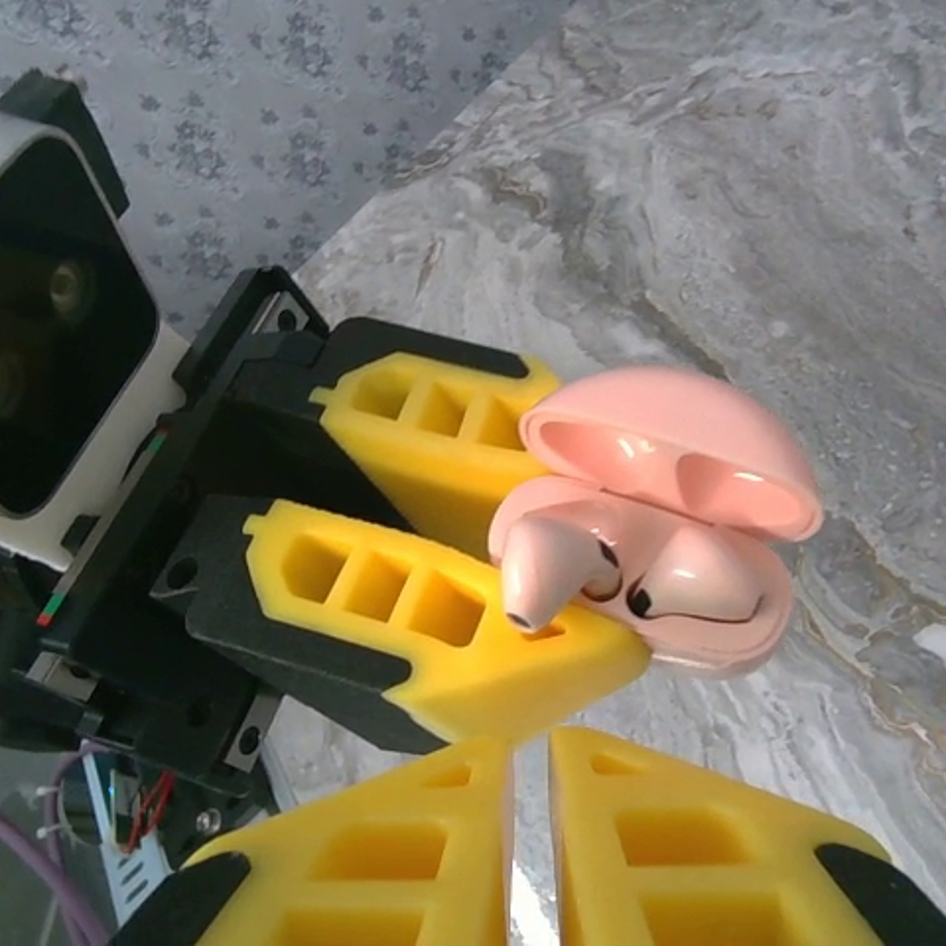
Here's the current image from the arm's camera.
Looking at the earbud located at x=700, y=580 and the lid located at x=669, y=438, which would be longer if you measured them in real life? the lid
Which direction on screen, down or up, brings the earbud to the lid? up
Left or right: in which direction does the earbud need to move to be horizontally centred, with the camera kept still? left
